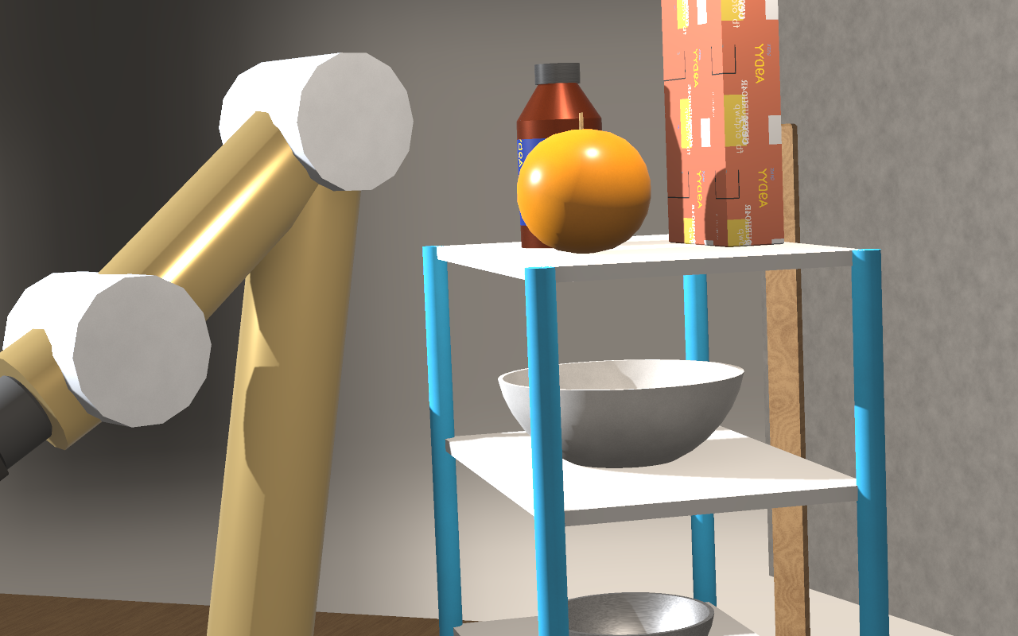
### In three-dimensional space, how far apart are pixel (836, 468) and the bowl at (632, 413), in meters? Answer in a sentence.
From pixel (836, 468) to the bowl at (632, 413) it is 5.14 meters.

### the bowl at (632, 413) further than 3 meters from cam
(Y/N)
N

### Compare the depth of pixel (61, 368) and pixel (596, 509); which is closer to the camera? Answer in a sentence.
Of pixel (61, 368) and pixel (596, 509), the lower depth value goes to pixel (596, 509).

### Looking at this photo, what's the depth of pixel (789, 5), in meters? Answer in a sentence.
Pixel (789, 5) sits 6.17 meters from the camera.

### What's the camera depth reading for pixel (928, 455), in meters? Answer in a sentence.
The estimated depth of pixel (928, 455) from the camera is 5.69 meters.

### How far off is pixel (521, 475) from whoever took this picture, in meters? Answer in a sentence.
Along the camera's viewing axis, pixel (521, 475) is 1.14 meters out.

### Is the gap between the camera and pixel (836, 468) smaller than 8.2 meters? (Y/N)
Y

